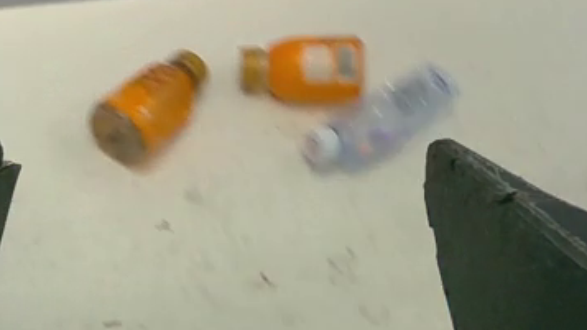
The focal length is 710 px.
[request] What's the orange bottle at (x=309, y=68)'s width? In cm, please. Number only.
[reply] 6.2
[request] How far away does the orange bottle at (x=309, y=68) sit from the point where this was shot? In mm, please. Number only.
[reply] 667
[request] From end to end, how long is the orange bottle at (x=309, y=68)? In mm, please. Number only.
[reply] 115
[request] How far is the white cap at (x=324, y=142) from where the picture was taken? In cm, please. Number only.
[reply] 63.0
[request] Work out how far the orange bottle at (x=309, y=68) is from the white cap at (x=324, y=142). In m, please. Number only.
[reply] 0.076
